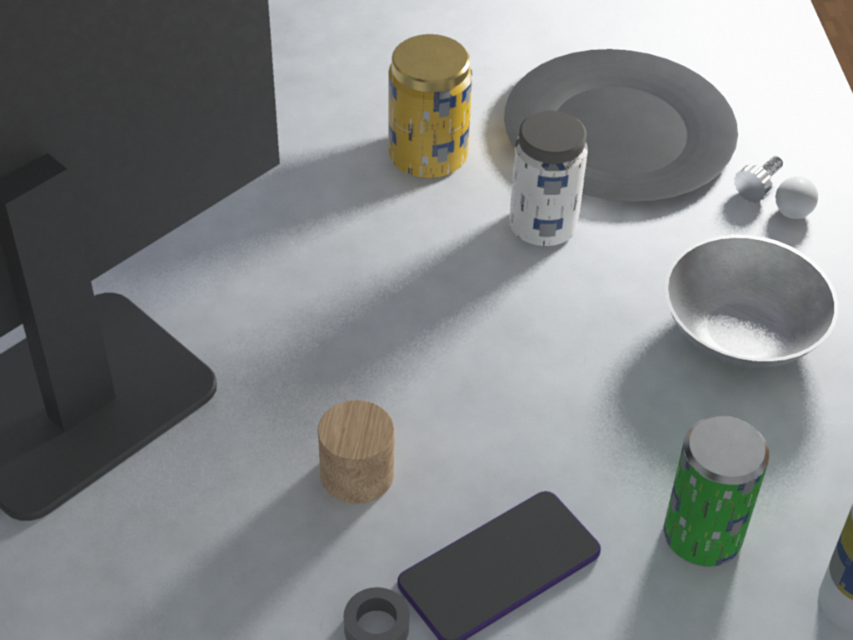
sensor-to-bolt at <757, 179> distance ... 1.5 metres
camera-to-point <267, 526> distance ... 1.2 metres
the ball at <796, 197> depth estimate ... 1.5 metres
